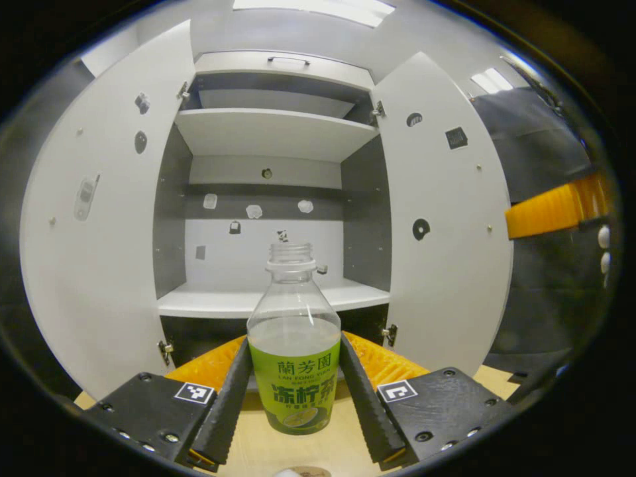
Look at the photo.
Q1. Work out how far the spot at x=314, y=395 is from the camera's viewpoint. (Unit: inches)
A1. Maybe 3.8 in.

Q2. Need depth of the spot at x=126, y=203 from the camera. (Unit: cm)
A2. About 18.1 cm from the camera.

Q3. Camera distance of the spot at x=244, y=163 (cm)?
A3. Its depth is about 53.8 cm.

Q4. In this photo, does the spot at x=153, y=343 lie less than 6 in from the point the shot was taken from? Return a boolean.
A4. False

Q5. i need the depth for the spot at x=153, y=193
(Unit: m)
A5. It's about 0.262 m away.

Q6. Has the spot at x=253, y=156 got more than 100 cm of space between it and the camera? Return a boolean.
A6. False

